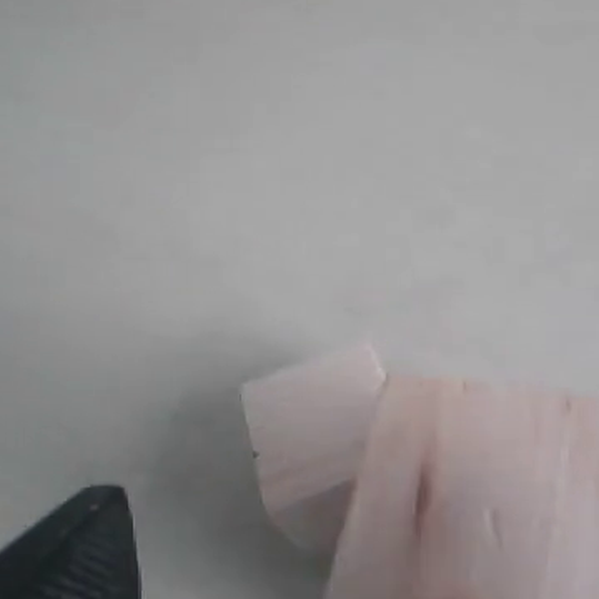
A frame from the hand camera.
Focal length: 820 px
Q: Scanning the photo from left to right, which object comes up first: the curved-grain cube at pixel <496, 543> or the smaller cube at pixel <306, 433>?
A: the smaller cube
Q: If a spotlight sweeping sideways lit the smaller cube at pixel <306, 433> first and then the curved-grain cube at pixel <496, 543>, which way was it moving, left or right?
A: right
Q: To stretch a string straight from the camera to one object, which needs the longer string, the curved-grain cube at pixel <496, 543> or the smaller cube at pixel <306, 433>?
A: the smaller cube
